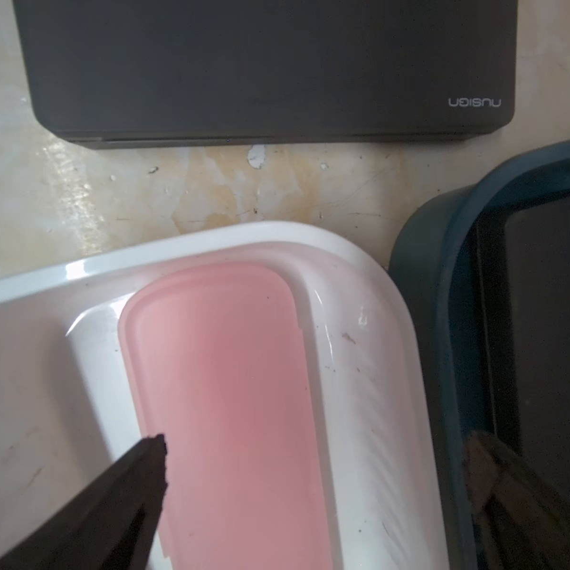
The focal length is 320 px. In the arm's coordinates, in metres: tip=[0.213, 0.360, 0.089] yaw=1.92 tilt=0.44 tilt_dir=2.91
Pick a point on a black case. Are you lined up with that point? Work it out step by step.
Black case: at (558, 321)
Spot straight below the gripper: (283, 384)
Offset right in the picture: about 0.143 m
Offset up in the picture: about 0.025 m
Picture right, in the arm's axes = (cos(yaw), sin(yaw)) = (cos(1.92), sin(1.92)) = (-0.342, 0.940)
Picture up, in the arm's axes = (-sin(yaw), cos(yaw)) = (-0.940, -0.342)
Move = offset right * picture right + offset up * picture up = 0.143 * (-0.342, 0.940) + 0.025 * (-0.940, -0.342) = (-0.072, 0.126) m
Target = tip + move = (0.213, 0.360) + (-0.072, 0.126) = (0.141, 0.486) m
Distance to move = sqrt((-0.072)^2 + 0.126^2) = 0.145 m
Lined up (within 0.02 m)? 0.145 >= 0.02, so no
